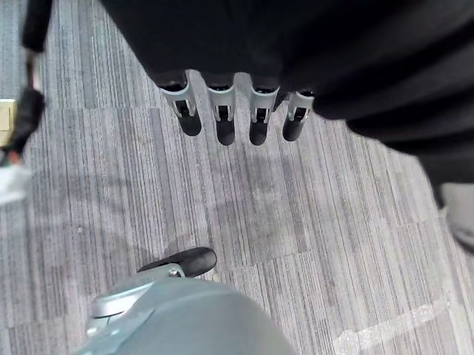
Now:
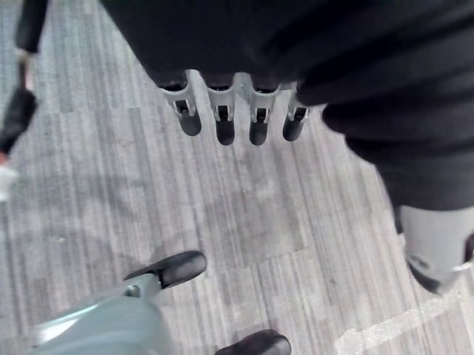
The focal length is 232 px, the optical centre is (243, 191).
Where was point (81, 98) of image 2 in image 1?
[105, 96]
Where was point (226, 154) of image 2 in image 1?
[237, 156]
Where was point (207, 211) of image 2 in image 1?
[218, 210]
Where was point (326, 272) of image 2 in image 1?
[327, 274]
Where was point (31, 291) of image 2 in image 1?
[47, 278]
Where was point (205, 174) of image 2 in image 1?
[218, 174]
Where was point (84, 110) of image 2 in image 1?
[107, 107]
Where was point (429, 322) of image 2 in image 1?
[420, 327]
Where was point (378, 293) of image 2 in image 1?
[374, 296]
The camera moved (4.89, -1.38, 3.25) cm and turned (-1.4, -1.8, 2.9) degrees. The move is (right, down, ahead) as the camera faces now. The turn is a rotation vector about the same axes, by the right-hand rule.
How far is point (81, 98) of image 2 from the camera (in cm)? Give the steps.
Match in image 1: (105, 96)
Lens distortion: small
Corrected for the turn = (105, 96) rotated by (1.4, 1.8, -2.9) degrees = (109, 98)
Shift in x = 109 − 81 = 28 px
Pixels from centre = 109 − 243 = -134 px
Depth = (focal length × move right − pixels from centre × move ahead) / shift = (232 × 4.89 − (-134) × 3.25) / 28 = (1134.48 − (-435.5)) / 28 = 1569.98 / 28 = 56.1 cm
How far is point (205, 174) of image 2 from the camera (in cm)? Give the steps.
Match in image 1: (218, 174)
Lens distortion: small
Corrected for the turn = (218, 174) rotated by (1.4, 1.8, -2.9) degrees = (224, 169)
Shift in x = 224 − 205 = 19 px
Pixels from centre = 224 − 243 = -19 px
Depth = (focal length × move right − pixels from centre × move ahead) / shift = (232 × 4.89 − (-19) × 3.25) / 19 = (1134.48 − (-61.75)) / 19 = 1196.23 / 19 = 63.0 cm
